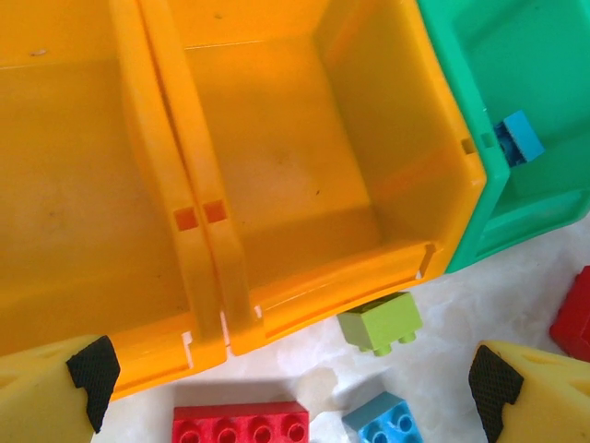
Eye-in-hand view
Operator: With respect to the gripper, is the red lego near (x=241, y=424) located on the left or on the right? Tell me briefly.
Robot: Hmm, left.
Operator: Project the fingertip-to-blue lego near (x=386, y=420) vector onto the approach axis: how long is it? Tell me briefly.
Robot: 5.3cm forward.
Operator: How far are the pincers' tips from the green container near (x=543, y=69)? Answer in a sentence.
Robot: It measures 24.8cm.
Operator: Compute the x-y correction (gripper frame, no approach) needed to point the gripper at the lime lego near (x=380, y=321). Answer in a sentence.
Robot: Move the gripper 4.4cm right and 5.1cm down.
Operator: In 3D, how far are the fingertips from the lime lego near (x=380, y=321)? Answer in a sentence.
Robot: It measures 10.0cm.
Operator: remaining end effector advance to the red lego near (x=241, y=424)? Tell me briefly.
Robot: 3.9cm.
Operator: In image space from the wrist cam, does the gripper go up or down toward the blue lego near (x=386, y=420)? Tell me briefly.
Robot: Down, as the camera sees it.
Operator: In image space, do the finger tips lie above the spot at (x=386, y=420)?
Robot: Yes.
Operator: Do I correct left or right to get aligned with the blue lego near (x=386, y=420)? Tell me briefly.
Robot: Should be right.
